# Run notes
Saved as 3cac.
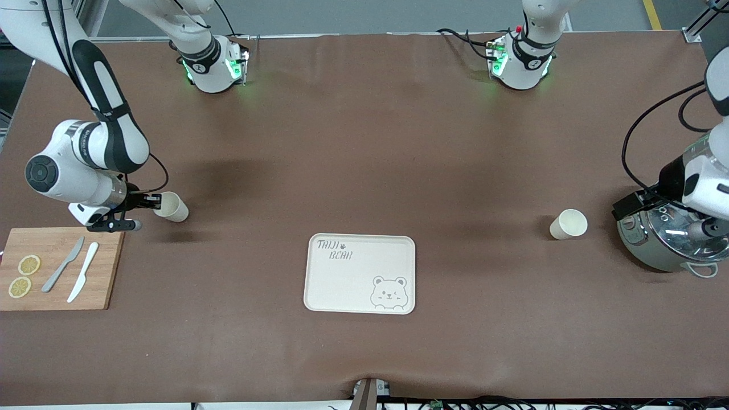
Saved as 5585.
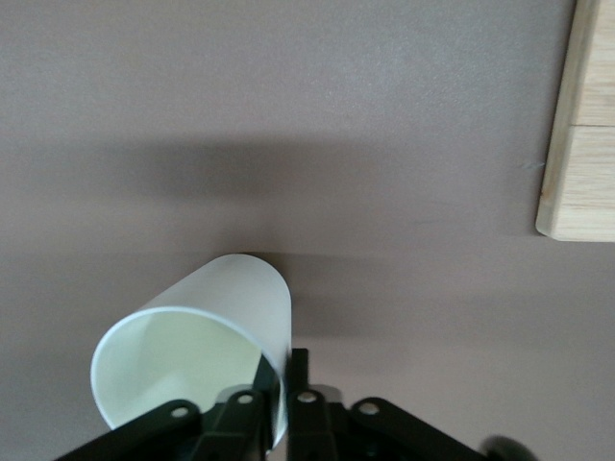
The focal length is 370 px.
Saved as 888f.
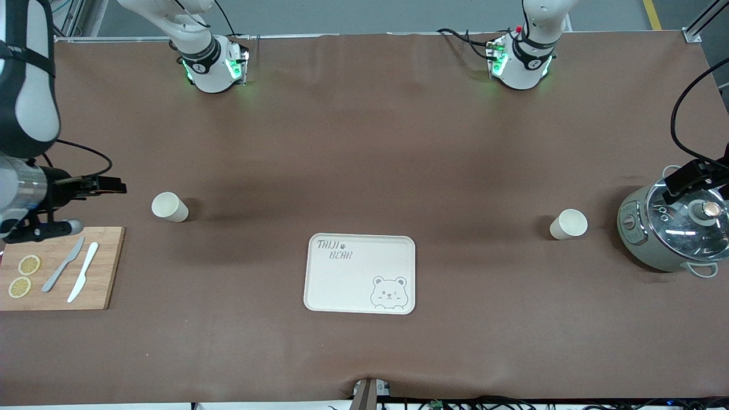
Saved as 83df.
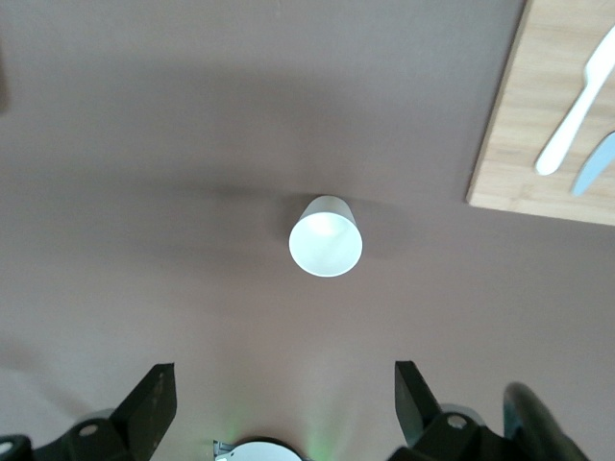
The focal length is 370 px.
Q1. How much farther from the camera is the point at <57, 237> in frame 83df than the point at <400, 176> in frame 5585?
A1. 32.1 cm.

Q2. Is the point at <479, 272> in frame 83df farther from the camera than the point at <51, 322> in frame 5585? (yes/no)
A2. Yes.

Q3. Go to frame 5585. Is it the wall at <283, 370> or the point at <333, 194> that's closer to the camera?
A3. The wall at <283, 370>.

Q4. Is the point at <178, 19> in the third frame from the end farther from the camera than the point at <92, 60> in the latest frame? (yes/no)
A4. No.

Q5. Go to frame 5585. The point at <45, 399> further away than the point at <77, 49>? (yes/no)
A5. Yes.

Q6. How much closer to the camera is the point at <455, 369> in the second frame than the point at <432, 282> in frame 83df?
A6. 26.7 cm.

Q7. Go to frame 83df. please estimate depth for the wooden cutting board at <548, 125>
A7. 38.7 cm.

